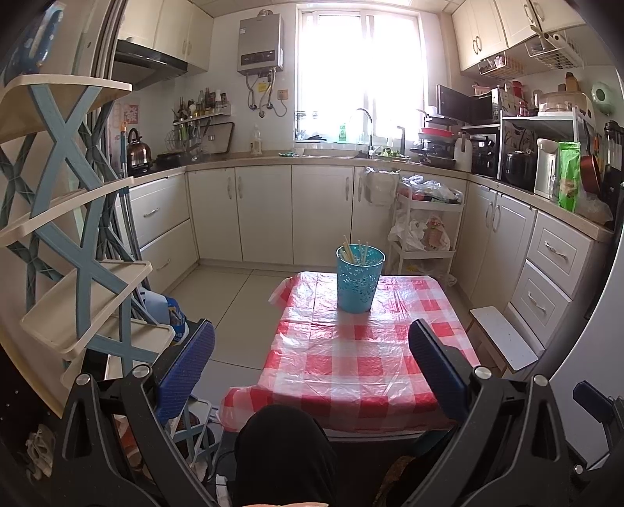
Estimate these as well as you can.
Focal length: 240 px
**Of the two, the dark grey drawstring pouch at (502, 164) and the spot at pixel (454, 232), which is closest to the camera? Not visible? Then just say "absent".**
absent

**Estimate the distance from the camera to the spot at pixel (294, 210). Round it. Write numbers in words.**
one hundred forty-eight centimetres

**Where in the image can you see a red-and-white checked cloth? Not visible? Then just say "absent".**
(351, 351)

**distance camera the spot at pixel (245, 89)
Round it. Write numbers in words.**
one hundred sixty centimetres

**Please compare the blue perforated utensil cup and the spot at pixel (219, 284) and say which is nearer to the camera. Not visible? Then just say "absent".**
the blue perforated utensil cup

